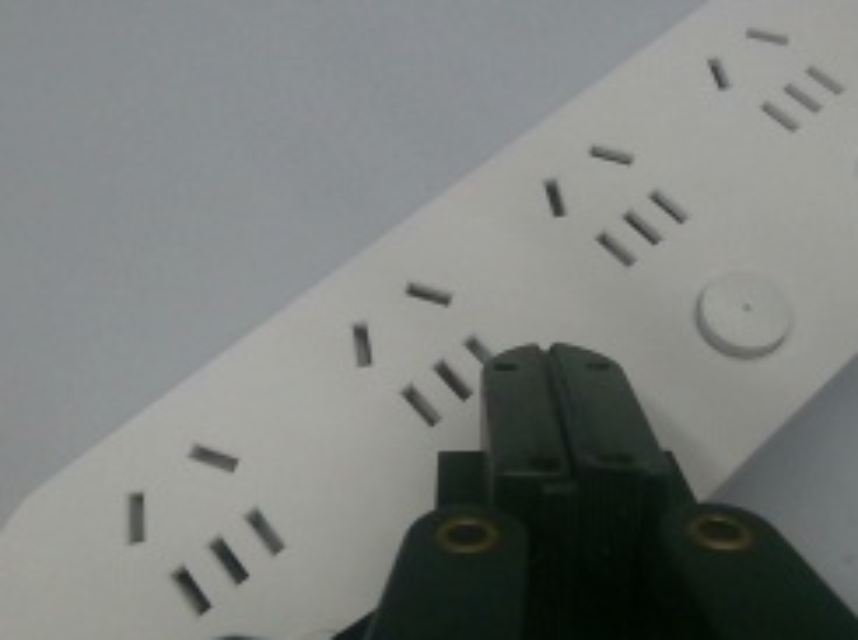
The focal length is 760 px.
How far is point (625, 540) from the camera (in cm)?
7.4
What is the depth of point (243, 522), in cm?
11.0
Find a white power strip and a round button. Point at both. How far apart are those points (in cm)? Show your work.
White power strip: pixel (723, 215), depth: about 12.9 cm
Round button: pixel (744, 302), depth: about 12.1 cm
Gap across the image: about 1.6 cm
Depth gap = 12.9 - 12.1 = 0.8 cm
Distance = sqrt(gap across the image^2 + depth gap^2) = sqrt(1.6^2 + 0.8^2) = 1.8 cm
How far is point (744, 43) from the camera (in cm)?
14.4
